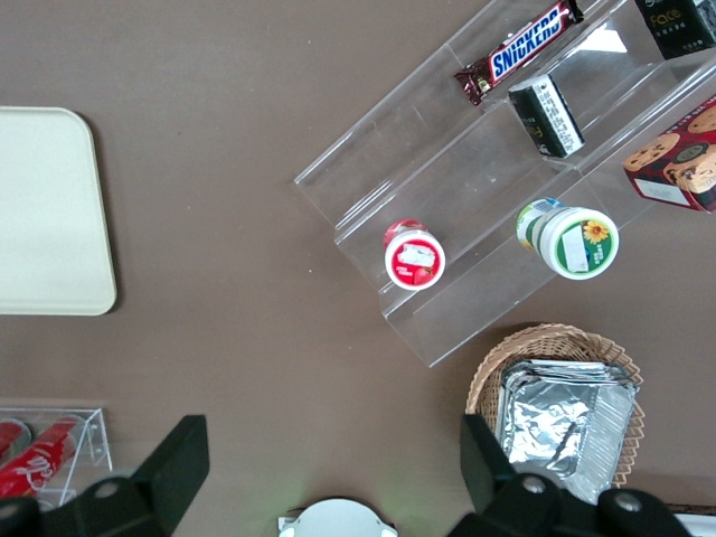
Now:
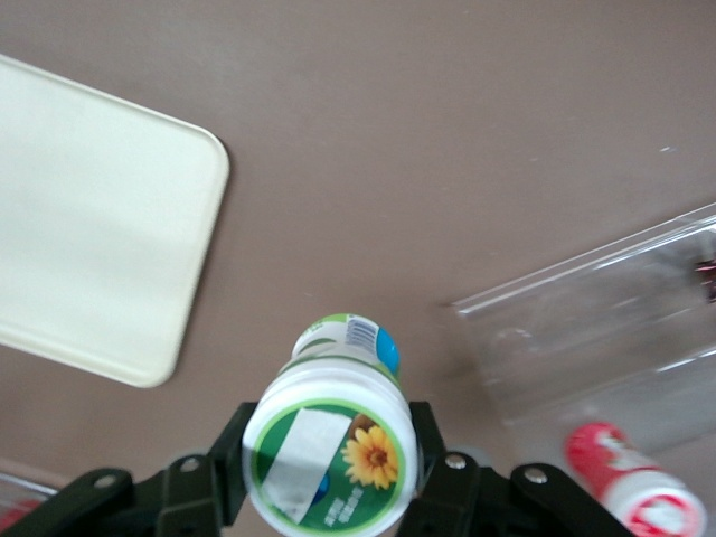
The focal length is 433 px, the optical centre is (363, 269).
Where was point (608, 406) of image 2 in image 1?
[448, 219]
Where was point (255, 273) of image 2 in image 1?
[144, 204]
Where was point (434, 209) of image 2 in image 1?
[251, 109]
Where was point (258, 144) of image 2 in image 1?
[106, 106]
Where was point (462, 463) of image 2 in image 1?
on the gripper
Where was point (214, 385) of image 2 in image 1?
[151, 298]
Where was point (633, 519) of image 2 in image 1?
[396, 266]
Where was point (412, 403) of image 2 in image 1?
on the gripper
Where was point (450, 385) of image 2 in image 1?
[319, 242]
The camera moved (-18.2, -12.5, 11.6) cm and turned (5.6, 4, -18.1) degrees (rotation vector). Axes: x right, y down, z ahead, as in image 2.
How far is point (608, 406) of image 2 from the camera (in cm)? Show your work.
Same point in image 1: (448, 219)
Lens distortion: small
Without the rotation = (448, 219) rotated by (-5.6, -4, 18.1) degrees = (422, 285)
Shift in x = 422 - 608 = -186 px
Pixels from centre = 422 - 363 = 59 px
Depth = (focal length * move right - pixels from centre * move ahead) / shift = (433 * (-18.2) - 59 * 11.6) / (-186) = (-7880.6 - 684.4) / (-186) = -8565 / (-186) = 46.0 cm
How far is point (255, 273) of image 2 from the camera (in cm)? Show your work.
Same point in image 1: (144, 204)
Lens distortion: small
Without the rotation = (144, 204) rotated by (-5.6, -4, 18.1) degrees = (135, 174)
Shift in x = 135 - 255 = -120 px
Pixels from centre = 135 - 363 = -228 px
Depth = (focal length * move right - pixels from centre * move ahead) / shift = (433 * (-18.2) - (-228) * 11.6) / (-120) = (-7880.6 - (-2644.8)) / (-120) = -5235.8 / (-120) = 43.6 cm
